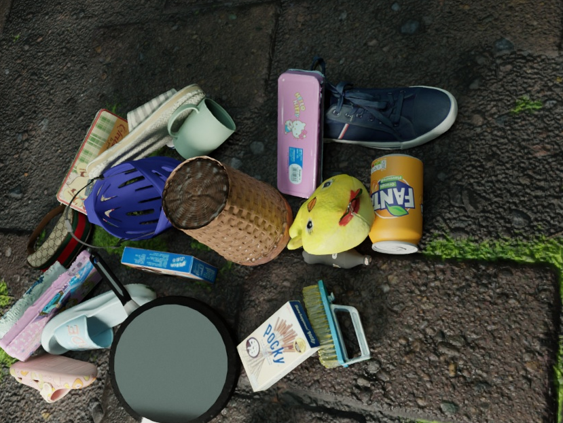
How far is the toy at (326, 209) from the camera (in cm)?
96.4
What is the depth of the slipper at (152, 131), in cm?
118.3
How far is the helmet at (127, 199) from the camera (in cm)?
111.8
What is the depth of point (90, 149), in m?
1.221
